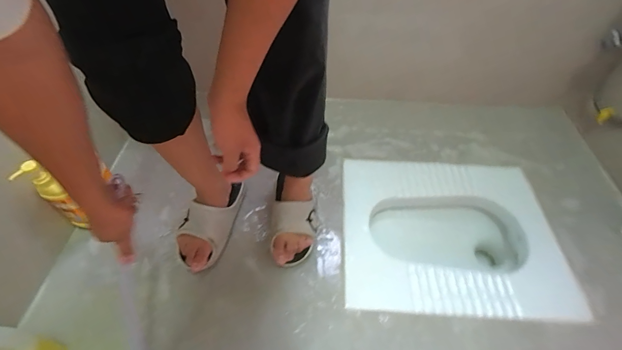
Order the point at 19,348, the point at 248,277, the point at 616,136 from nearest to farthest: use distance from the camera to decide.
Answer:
the point at 19,348
the point at 248,277
the point at 616,136

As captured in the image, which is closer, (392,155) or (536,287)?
(536,287)

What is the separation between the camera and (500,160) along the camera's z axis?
3.363 feet

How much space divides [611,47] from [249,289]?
1233 millimetres

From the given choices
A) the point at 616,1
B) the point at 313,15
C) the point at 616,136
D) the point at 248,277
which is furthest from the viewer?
the point at 616,136

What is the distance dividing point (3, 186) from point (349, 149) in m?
0.88

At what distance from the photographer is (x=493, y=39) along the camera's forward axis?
3.292ft

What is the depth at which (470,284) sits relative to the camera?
77.0cm

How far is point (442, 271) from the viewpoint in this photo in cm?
79.6

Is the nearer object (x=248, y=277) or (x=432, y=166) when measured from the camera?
(x=248, y=277)

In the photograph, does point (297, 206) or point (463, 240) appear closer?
point (297, 206)

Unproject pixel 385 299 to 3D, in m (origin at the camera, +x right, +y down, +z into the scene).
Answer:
(0.180, 0.298, 0.742)

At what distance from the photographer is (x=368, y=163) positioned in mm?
1000

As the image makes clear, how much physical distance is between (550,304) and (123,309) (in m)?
1.03

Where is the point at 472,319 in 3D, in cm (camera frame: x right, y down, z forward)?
(36.7, 32.8, 70.2)

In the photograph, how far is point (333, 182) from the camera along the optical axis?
0.94 meters

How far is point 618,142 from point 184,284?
1518mm

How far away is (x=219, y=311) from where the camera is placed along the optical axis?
2.437 feet

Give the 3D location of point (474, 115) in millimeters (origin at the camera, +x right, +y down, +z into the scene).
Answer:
(576, -210, 1087)

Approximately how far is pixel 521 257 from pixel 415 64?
2.448ft

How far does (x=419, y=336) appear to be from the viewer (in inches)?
26.52

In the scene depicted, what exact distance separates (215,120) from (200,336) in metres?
0.55

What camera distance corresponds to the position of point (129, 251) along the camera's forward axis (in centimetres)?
53.7
